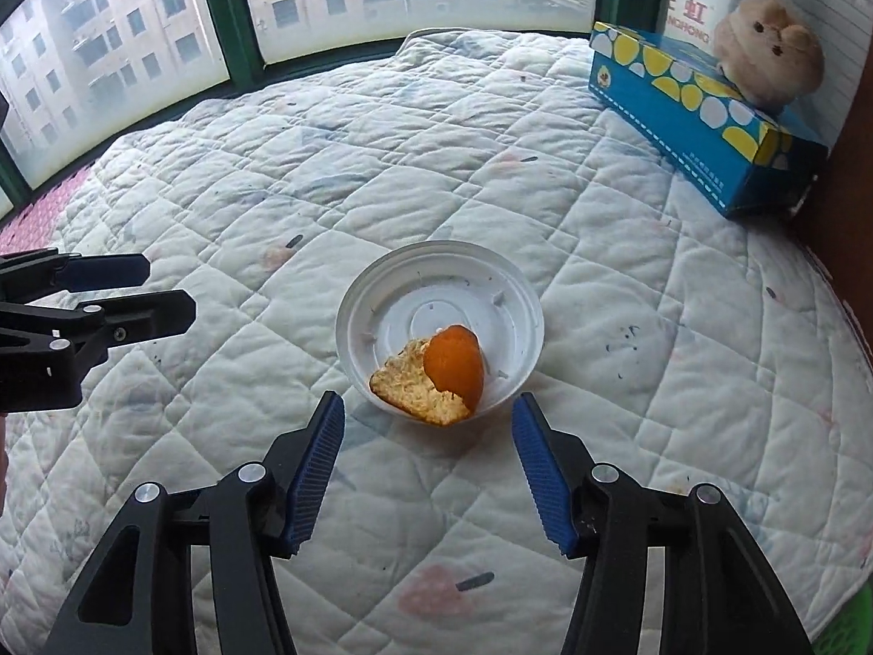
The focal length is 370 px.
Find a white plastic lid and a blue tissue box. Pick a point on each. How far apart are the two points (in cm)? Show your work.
White plastic lid: pixel (474, 302), depth ≈ 19.4 cm
Blue tissue box: pixel (697, 119), depth ≈ 20.5 cm
Offset across the image ≈ 23.0 cm
Depth offset = 20.5 - 19.4 = 1.1 cm
Straight-line distance = √(offset across the image² + depth offset²) = √(23.0² + 1.1²) = 23.0 cm
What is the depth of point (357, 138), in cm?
30.6
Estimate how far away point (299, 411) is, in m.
0.17
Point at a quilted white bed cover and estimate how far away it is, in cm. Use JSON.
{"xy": [363, 169], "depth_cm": 27.4}
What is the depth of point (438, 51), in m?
0.41
